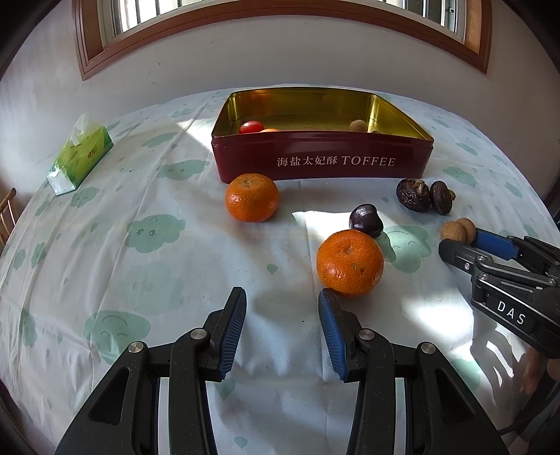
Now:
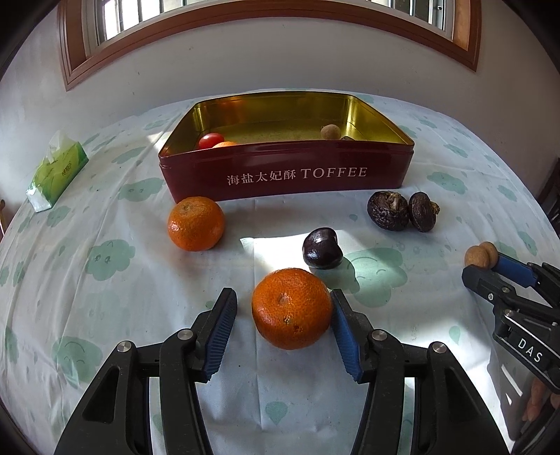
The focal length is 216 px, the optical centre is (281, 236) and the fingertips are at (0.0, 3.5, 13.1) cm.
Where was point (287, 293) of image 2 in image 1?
[352, 245]
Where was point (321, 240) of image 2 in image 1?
[366, 213]
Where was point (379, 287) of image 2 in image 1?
[411, 255]
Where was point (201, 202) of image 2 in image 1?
[261, 177]
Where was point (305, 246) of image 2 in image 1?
[352, 219]
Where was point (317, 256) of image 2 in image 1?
[362, 227]
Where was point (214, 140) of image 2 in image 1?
[256, 127]
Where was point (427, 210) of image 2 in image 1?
[446, 196]
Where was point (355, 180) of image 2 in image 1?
[384, 168]
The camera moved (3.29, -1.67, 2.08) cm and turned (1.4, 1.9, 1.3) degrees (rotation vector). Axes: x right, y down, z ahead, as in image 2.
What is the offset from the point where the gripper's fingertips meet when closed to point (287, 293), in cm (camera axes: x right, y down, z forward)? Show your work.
Match in image 1: (352, 245)
Lens distortion: small
Without the rotation = (352, 245) rotated by (-1.4, -1.9, -1.3) degrees = (344, 249)
Shift in x = 344 − 287 = 57 px
Pixels from centre = 344 − 281 = 63 px
Depth = (focal length × move right − pixels from centre × move ahead) ÷ shift = (216 × 3.29 − 63 × 2.08) ÷ 57 = (710.64 − 131.04) ÷ 57 = 579.6 ÷ 57 = 10.2 cm
Right of the camera = (x − centre x) × depth ÷ focal length = (287 − 281) × 10.2 ÷ 216 = 0.3 cm
Down from the camera = (y − centre y) × depth ÷ focal length = (293 − 236) × 10.2 ÷ 216 = 2.7 cm
From the fingertips = (right, down, depth) − fingertips = (0.3, 2.7, 10.2) − (0.0, 3.5, 13.1) = (0.3, -0.8, -2.9) cm
Between the fingers? maybe
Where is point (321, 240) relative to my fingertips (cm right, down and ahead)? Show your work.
Match in image 1: (366, 213)
Lens distortion: too large to triangulate
Estimated depth ≈ 13.0 cm
Right of the camera = (x − centre x) × depth ÷ focal length = (321 − 281) × 13.0 ÷ 216 = 2.4 cm
Down from the camera = (y − centre y) × depth ÷ focal length = (240 − 236) × 13.0 ÷ 216 = 0.2 cm
From the fingertips = (right, down, depth) − fingertips = (2.4, 0.2, 13.0) − (0.0, 3.5, 13.1) = (2.4, -3.3, -0.1) cm
Between the fingers? no
